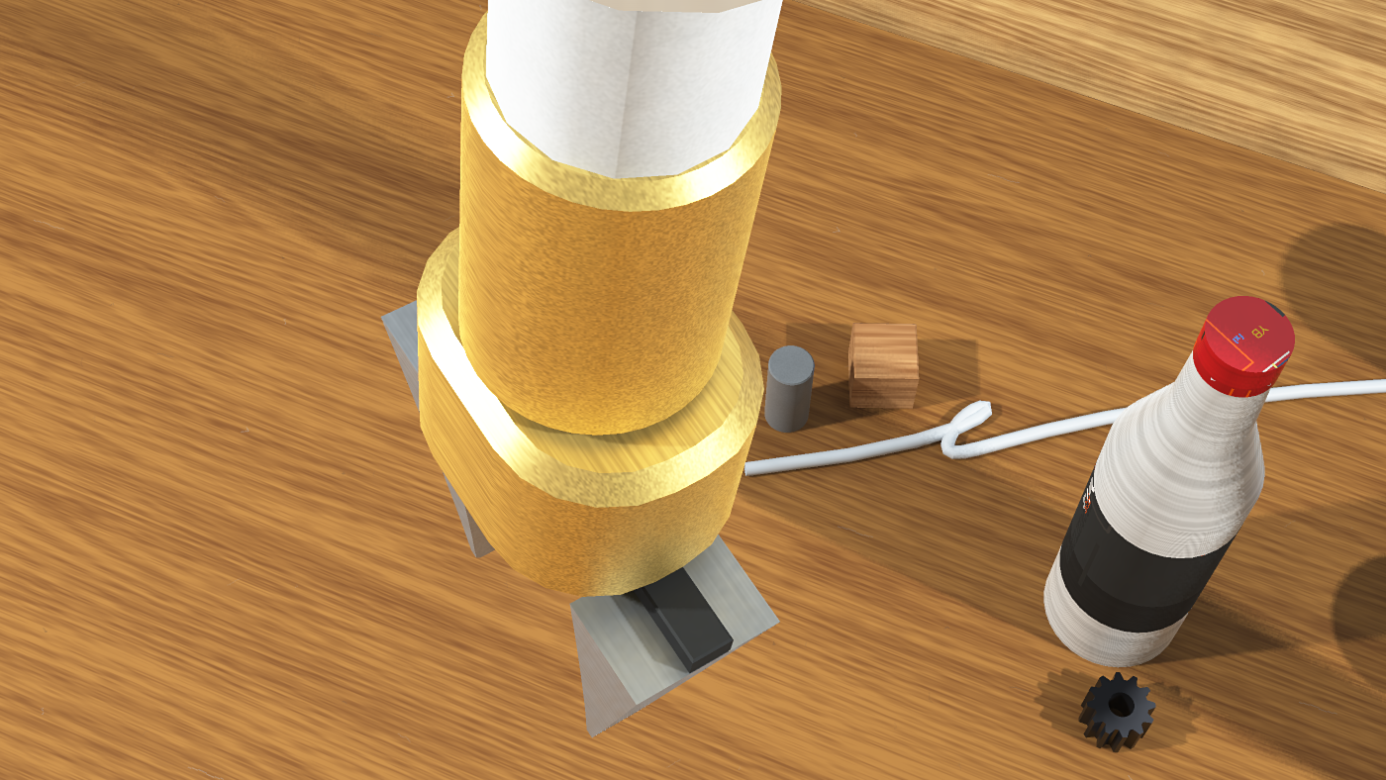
Query: What distance is the gear seen at 1121,701 from the camera at? (Unit: centimeters)
Result: 79.8
Query: As seen in the photo, which lies farther from the camera: the bottle seen at 1169,492 or the cylinder seen at 789,388?
Result: cylinder
Query: From where this photo was taken, how far away is point 629,170? (Unit: centimeters)
Result: 26.3
Query: In this picture, how far from the camera is point 980,454? (Unit: centimeters)
Result: 86.4
Query: how far away is point 795,378 from the camera in this shot
(Unit: centimeters)
Result: 83.3
Query: The gear seen at 1121,701 from the cylinder seen at 789,388, distance? (Unit: centimeters)
Result: 19.6
Query: Estimate depth: point 1003,273. (Unit: centimeters)
Result: 91.6
